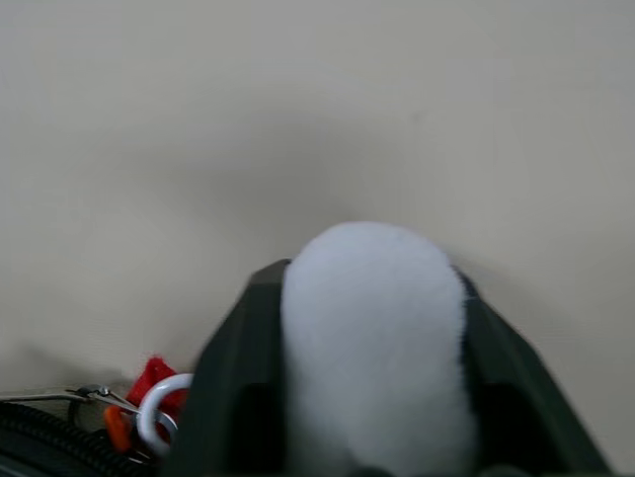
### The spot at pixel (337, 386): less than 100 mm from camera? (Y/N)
Y

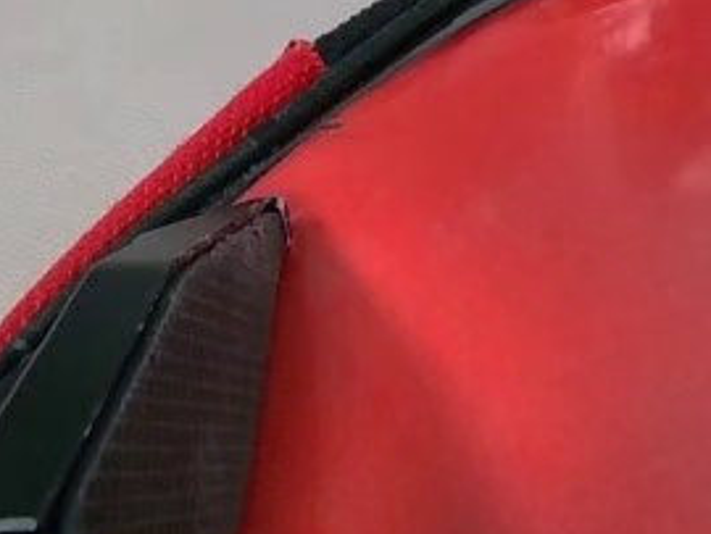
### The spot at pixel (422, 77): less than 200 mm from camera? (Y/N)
Y

